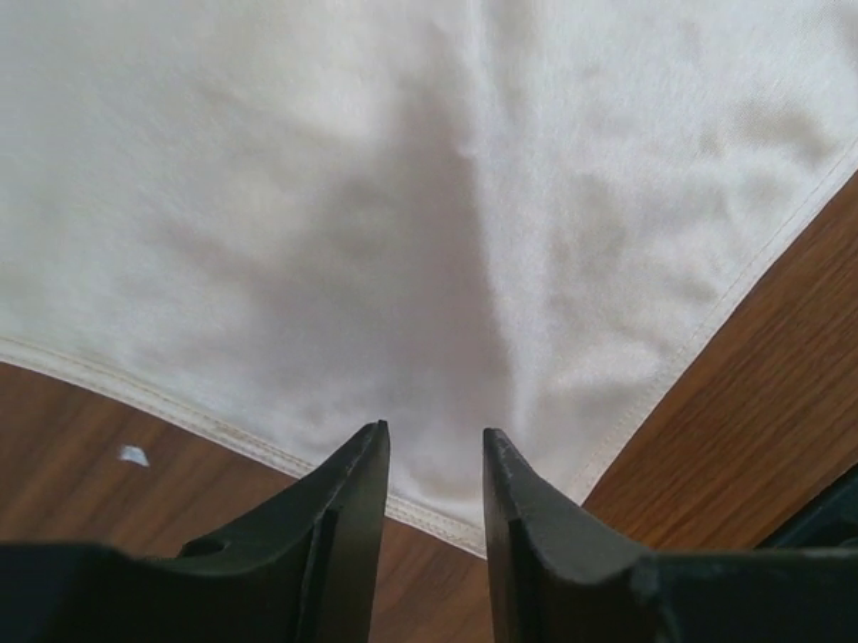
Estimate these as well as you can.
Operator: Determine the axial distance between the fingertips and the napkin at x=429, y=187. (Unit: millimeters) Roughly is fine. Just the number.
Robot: 54
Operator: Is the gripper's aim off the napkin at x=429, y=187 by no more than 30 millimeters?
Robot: no
